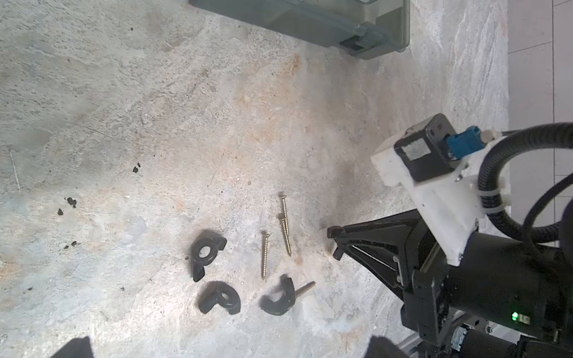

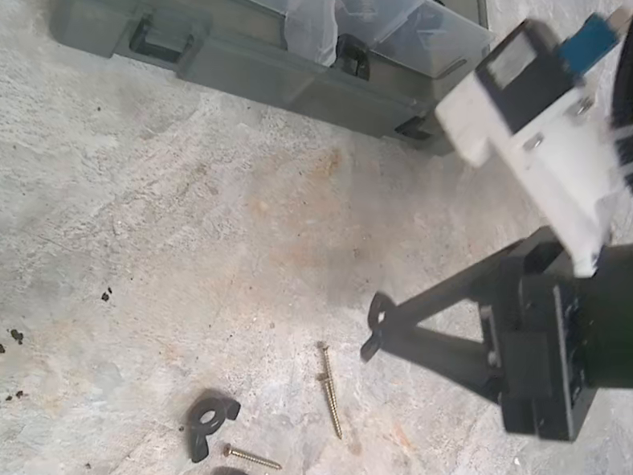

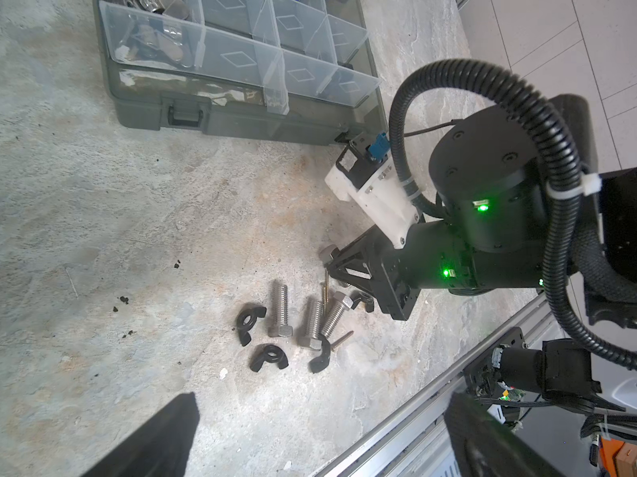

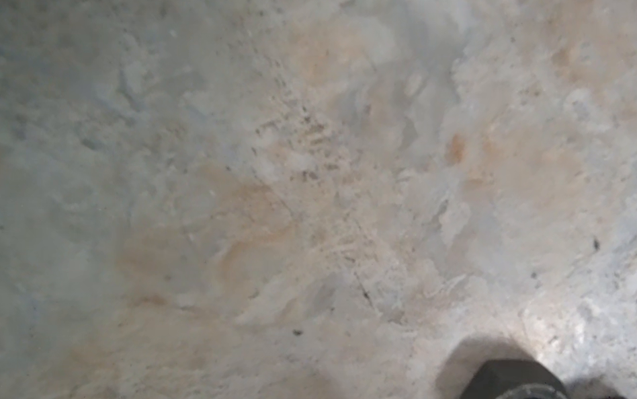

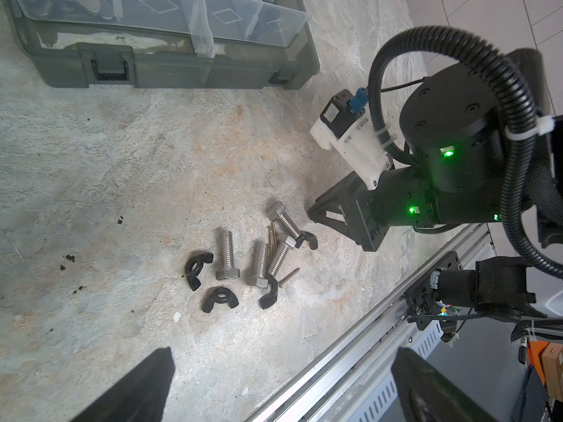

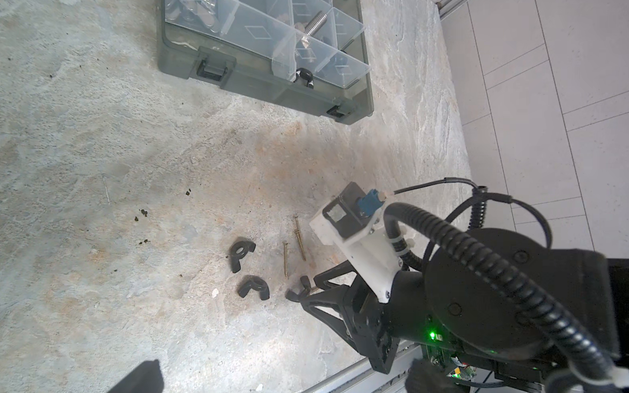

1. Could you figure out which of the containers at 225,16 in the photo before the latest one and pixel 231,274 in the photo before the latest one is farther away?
the containers at 225,16 in the photo before the latest one
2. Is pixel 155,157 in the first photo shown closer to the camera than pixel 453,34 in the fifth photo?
no
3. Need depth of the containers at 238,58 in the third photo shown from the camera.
285 mm
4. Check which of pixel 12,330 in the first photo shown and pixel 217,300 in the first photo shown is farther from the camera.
pixel 217,300 in the first photo shown
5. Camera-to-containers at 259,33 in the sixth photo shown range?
340 mm
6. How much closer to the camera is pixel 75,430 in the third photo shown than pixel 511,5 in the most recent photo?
574 mm
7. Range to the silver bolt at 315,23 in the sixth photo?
409 mm
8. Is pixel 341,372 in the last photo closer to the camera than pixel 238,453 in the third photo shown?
no
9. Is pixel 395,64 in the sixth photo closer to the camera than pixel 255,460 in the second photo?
no
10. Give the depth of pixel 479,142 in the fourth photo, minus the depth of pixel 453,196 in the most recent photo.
-569 mm
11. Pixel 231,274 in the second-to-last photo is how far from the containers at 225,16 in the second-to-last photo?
277 mm
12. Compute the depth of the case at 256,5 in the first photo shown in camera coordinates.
232 mm
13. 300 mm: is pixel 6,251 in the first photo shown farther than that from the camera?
no
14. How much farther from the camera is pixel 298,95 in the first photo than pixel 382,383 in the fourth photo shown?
217 mm
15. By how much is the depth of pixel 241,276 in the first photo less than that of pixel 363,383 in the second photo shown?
91 mm
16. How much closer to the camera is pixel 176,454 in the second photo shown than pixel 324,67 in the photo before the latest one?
148 mm
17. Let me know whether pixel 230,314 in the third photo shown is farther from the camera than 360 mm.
no
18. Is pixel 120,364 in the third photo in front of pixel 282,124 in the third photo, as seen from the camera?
yes
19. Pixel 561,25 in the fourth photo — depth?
87 mm
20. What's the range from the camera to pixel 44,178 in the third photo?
211 mm
